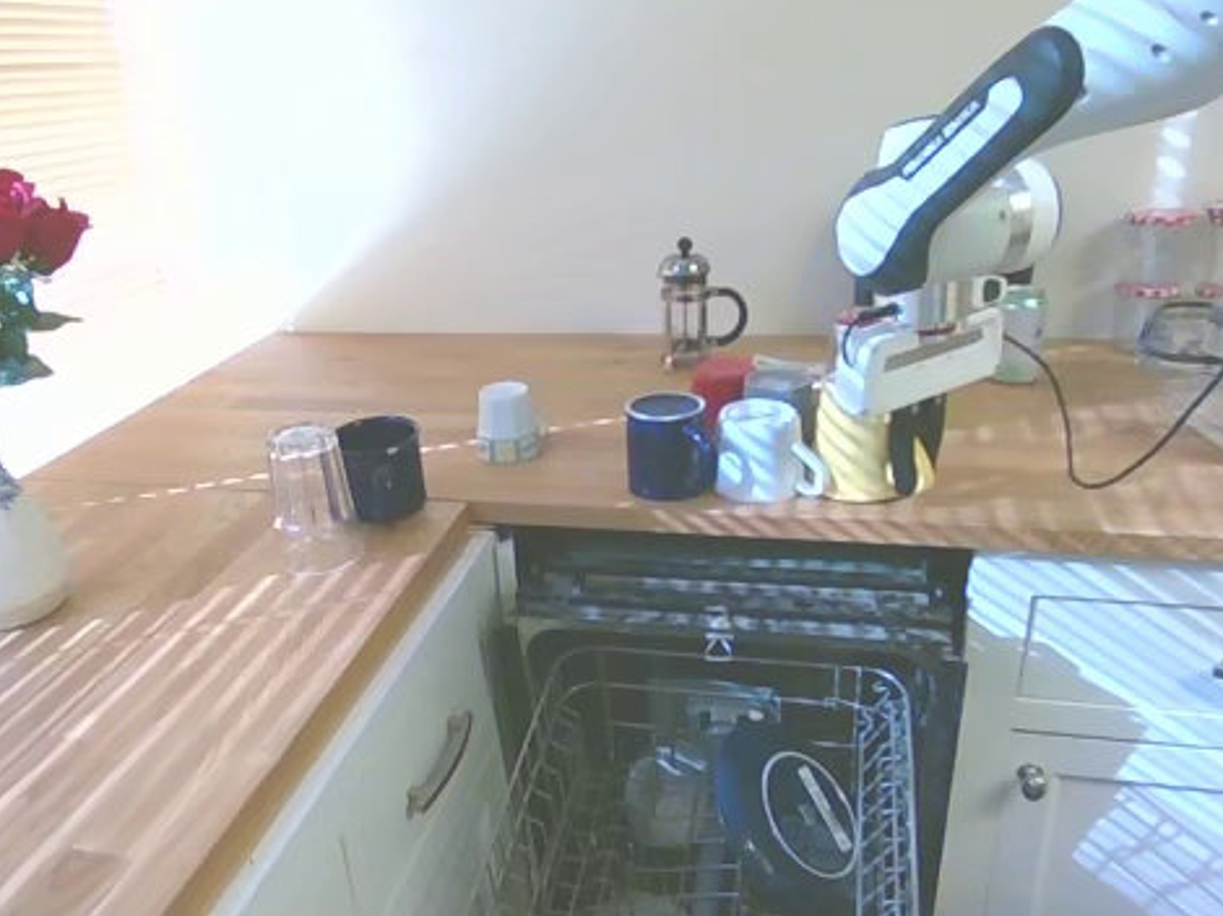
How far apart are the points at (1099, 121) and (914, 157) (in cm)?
12.7
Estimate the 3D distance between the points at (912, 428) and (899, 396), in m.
0.049
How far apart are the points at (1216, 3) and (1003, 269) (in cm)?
28.4
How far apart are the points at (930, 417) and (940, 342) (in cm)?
7.5
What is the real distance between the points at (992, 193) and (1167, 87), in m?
0.181
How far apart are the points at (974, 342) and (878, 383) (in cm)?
12.9
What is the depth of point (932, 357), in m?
0.958
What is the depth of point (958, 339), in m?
0.973
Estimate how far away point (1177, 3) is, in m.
0.574
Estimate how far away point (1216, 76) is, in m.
0.603
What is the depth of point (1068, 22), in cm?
63.7
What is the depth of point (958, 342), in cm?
97.4
